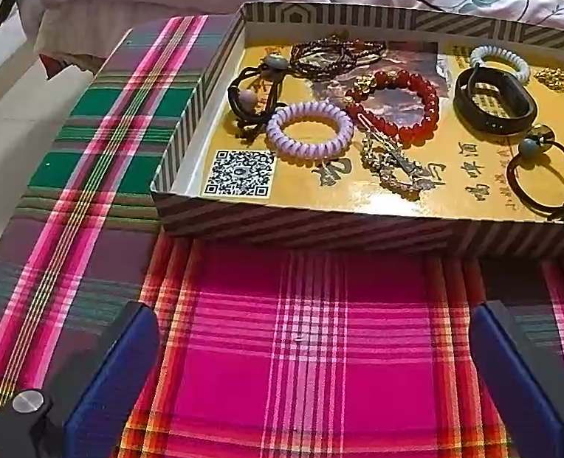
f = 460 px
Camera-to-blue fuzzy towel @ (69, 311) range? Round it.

blue fuzzy towel not visible

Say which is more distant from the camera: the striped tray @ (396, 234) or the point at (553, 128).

the point at (553, 128)

